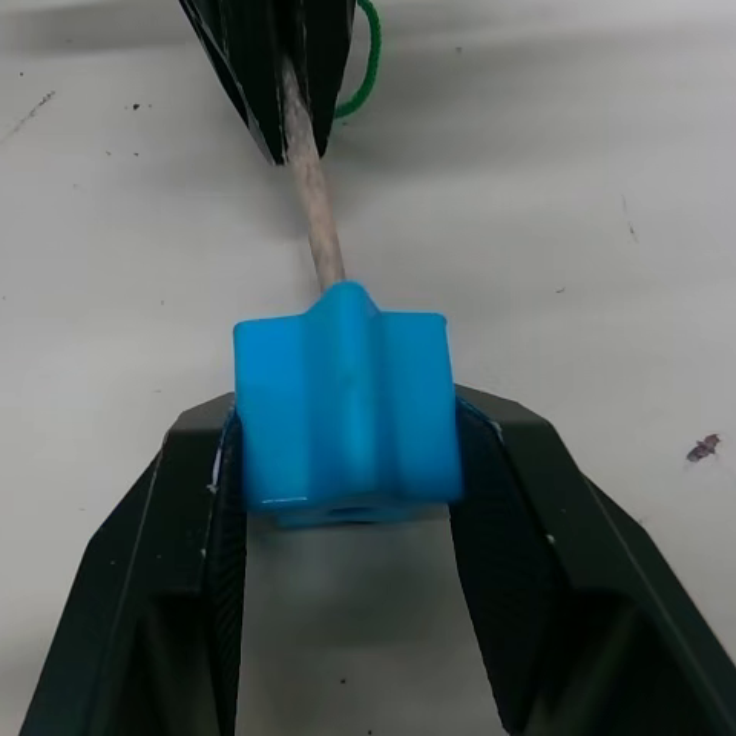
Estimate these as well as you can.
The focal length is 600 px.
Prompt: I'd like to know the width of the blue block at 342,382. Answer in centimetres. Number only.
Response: 3.0

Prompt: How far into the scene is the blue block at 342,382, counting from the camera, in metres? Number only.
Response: 0.077

